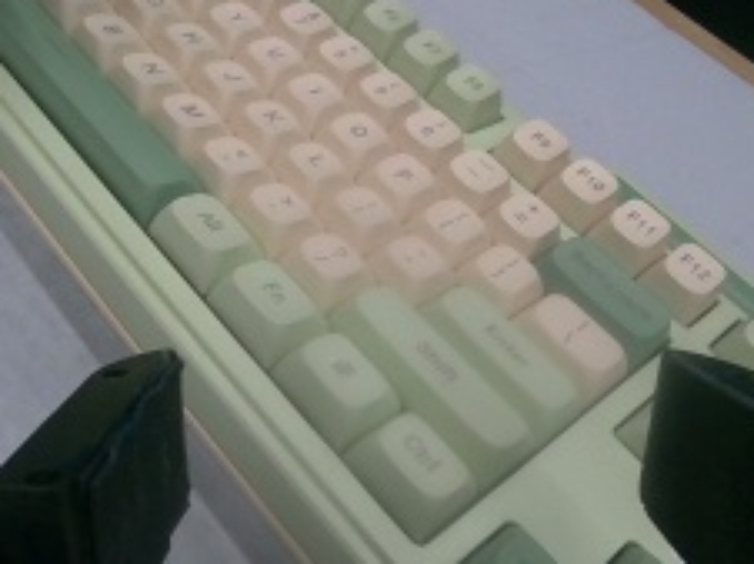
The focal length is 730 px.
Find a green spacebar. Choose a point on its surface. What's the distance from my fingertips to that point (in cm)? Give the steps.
Where the fingertips would meet: at (416, 419), depth ≈ 11.2 cm
Green spacebar: at (131, 158), depth ≈ 16.8 cm
Ahead = object depth - fingertip depth = 16.8 - 11.2 = 5.6 cm
Right of the fingertips ≈ -6.2 cm
Down from the fingertips ≈ -5.7 cm
Straight-line distance = √(ahead² + right² + down²) = √(5.6² + (-6.2)² + (-5.7)²) = 10.1 cm
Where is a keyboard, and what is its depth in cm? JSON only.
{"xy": [415, 285], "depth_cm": 16.9}
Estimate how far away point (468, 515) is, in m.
0.144
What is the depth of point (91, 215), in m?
0.166
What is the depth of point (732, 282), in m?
0.208
